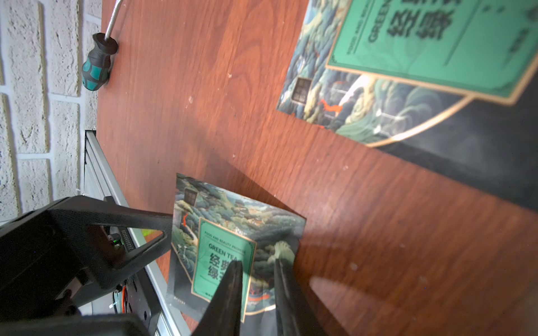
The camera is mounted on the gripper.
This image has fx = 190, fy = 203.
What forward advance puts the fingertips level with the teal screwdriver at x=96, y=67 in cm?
22.6 cm
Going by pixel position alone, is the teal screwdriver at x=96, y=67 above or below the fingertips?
Above
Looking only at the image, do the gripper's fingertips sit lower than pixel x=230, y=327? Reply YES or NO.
NO
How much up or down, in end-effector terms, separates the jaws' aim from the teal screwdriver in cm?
Up by 8.4 cm
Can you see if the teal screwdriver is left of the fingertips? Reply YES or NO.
YES
